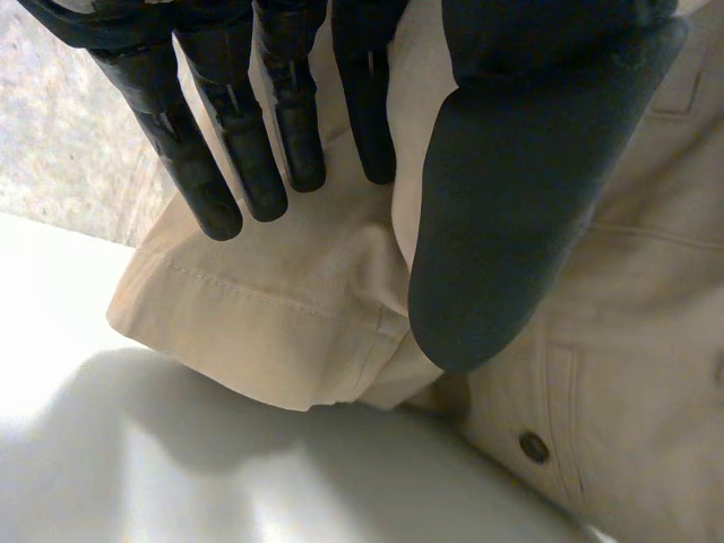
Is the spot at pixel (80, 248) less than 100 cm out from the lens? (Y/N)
Y
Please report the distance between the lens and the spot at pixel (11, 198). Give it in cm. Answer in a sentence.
The distance between the lens and the spot at pixel (11, 198) is 51 cm.
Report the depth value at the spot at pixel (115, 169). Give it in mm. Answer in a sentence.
The range from the camera to the spot at pixel (115, 169) is 549 mm.
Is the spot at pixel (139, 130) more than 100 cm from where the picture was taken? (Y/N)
N
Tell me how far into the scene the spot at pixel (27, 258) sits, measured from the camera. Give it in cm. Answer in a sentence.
The spot at pixel (27, 258) lies at roughly 36 cm from the camera.
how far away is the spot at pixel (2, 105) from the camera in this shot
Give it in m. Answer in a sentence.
Along the camera's viewing axis, the spot at pixel (2, 105) is 0.49 m out.
